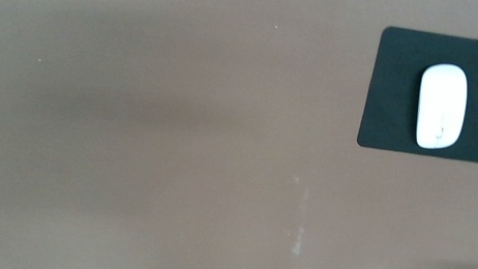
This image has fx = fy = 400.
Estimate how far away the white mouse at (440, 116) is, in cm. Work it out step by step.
True span ~ 10.9 cm
Endpoints: (438, 148), (445, 65)
Span in the image = sqrt((445 - 438)**2 + (148 - 65)**2) = 83 px
Depth = focal length * true span / span in the image = 400 * 10.9 / 83 = 52.5 cm
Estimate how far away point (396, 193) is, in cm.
58.1
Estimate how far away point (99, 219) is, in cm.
61.2
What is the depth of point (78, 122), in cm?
54.7
